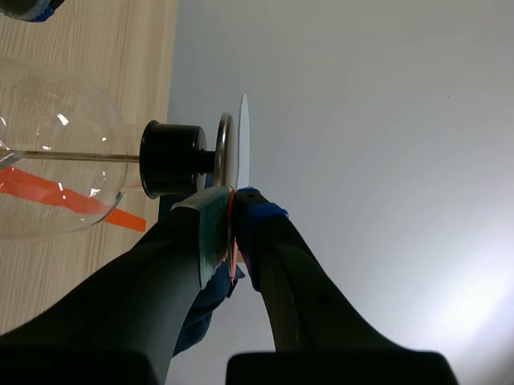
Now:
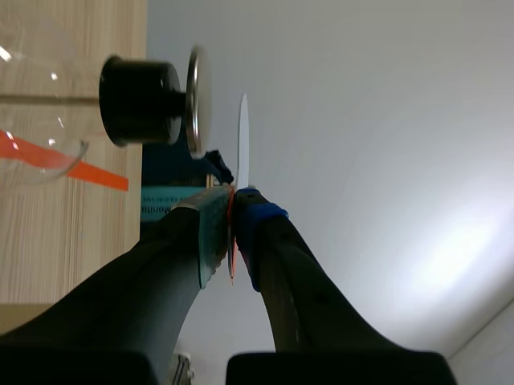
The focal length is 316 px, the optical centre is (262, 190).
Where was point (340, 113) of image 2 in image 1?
[350, 157]
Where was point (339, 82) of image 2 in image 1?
[349, 128]
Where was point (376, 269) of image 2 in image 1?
[391, 316]
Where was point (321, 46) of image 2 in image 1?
[332, 95]
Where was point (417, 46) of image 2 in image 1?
[424, 95]
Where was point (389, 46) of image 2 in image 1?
[397, 95]
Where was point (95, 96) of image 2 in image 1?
[136, 155]
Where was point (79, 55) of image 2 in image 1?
[111, 108]
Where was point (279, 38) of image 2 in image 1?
[291, 87]
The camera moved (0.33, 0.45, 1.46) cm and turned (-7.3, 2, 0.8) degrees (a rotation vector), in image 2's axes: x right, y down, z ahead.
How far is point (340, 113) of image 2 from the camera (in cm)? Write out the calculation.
Match in image 1: (350, 157)
Lens distortion: small
Corrected for the turn = (350, 157) rotated by (7.3, -2, -0.8) degrees = (339, 115)
Parallax in y = 115 - 113 = 2 px, too small to triangulate
Depth by eye ≈ 97.5 cm
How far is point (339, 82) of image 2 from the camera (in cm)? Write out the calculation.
Match in image 1: (349, 128)
Lens distortion: small
Corrected for the turn = (349, 128) rotated by (7.3, -2, -0.8) degrees = (339, 84)
Parallax in y = 84 - 82 = 2 px, too small to triangulate
Depth by eye ≈ 91.3 cm
